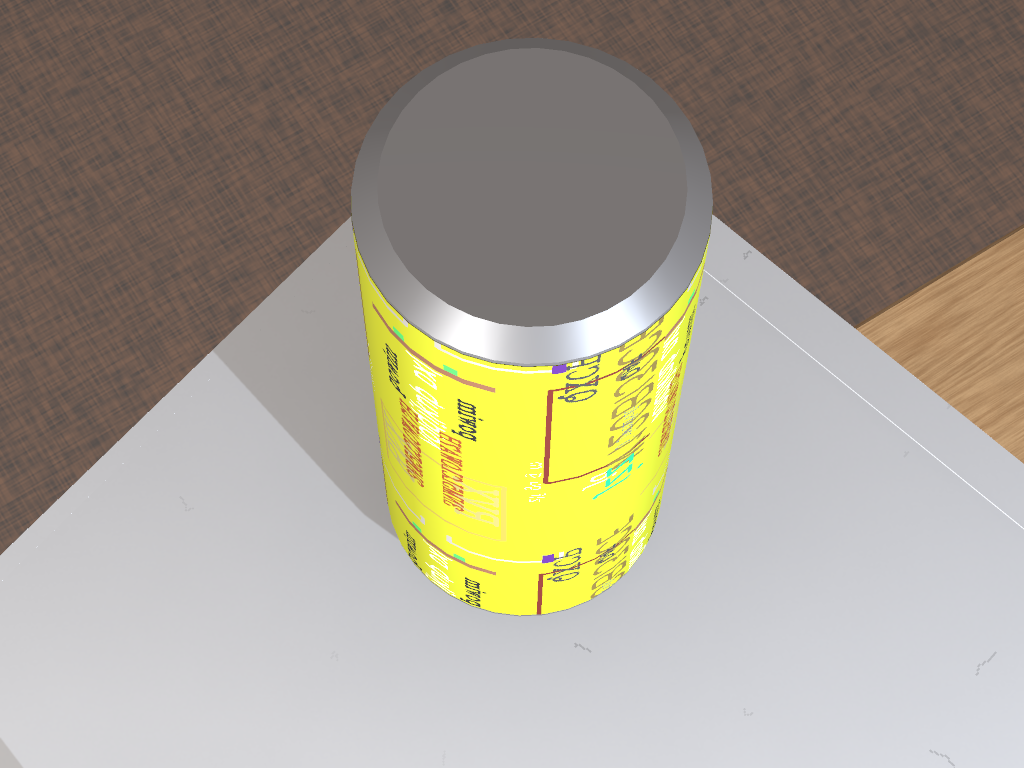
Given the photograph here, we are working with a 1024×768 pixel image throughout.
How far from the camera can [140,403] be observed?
5.608 ft

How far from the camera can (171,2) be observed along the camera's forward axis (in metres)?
1.83

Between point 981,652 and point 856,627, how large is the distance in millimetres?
24

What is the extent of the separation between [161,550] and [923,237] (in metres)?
1.33

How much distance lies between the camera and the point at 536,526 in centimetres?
42.4

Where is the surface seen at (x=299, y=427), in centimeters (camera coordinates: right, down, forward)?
(-4.2, 0.9, 49.2)

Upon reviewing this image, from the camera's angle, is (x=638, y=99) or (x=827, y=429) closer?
(x=638, y=99)

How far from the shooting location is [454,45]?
1.81 m

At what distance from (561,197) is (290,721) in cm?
14.9

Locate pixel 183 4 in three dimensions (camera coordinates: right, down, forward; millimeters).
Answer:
(-239, -277, 1825)

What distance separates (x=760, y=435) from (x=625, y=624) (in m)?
0.05

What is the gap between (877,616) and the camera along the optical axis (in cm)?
47.8

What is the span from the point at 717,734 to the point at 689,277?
0.445ft

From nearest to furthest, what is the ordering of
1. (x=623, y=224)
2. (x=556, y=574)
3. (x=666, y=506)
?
(x=623, y=224) → (x=556, y=574) → (x=666, y=506)

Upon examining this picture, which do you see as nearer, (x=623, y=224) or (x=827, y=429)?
(x=623, y=224)

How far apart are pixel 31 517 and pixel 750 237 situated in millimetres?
532

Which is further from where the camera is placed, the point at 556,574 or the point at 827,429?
the point at 827,429

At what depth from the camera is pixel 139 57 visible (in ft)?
5.93

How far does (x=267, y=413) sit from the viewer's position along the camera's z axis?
49.3 cm

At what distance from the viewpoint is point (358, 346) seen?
0.50 metres

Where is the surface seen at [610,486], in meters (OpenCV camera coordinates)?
(0.016, 0.017, 0.417)

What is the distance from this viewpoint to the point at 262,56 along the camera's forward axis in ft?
5.94

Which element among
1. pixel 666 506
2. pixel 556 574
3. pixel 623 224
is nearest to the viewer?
pixel 623 224
